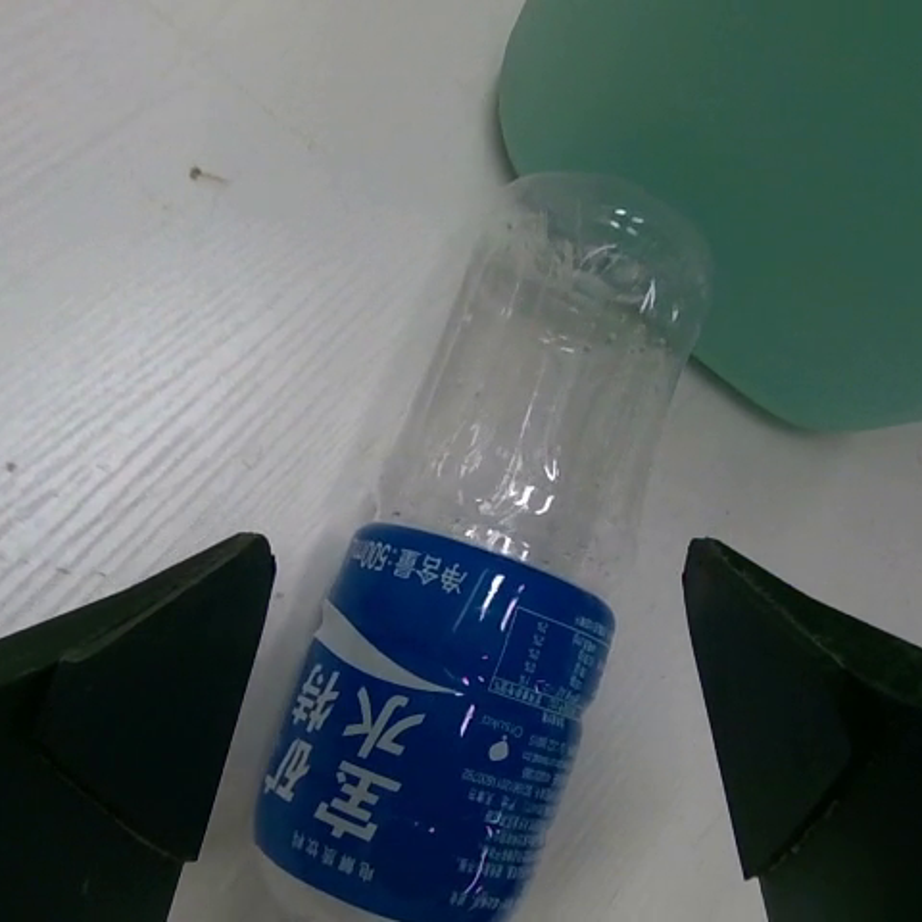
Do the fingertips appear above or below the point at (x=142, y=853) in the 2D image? above
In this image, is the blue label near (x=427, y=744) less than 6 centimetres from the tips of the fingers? yes
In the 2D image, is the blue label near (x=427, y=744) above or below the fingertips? below
